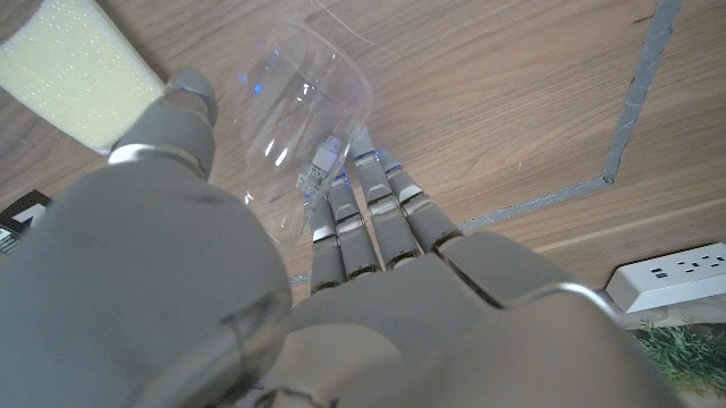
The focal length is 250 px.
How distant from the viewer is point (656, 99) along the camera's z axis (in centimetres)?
23.0

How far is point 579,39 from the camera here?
196 millimetres

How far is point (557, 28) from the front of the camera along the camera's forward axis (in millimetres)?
191

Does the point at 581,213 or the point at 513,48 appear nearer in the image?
the point at 513,48

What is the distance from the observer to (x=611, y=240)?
35.8 cm

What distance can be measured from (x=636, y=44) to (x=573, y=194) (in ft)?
0.477

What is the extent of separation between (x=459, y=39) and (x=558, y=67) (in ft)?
0.294

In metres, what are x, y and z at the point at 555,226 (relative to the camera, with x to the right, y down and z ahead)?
(0.258, 0.019, 0.331)

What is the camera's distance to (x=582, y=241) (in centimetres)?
35.6

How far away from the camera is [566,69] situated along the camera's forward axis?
0.210 metres

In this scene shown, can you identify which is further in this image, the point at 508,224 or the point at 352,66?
the point at 508,224

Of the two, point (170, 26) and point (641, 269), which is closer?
point (170, 26)

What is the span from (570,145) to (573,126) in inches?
0.83

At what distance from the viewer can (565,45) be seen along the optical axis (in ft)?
0.652

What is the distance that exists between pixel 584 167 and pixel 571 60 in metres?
0.121

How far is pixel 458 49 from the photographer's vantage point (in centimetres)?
19.7

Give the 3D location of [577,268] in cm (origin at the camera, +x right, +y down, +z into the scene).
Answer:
(34.5, 8.3, 39.7)
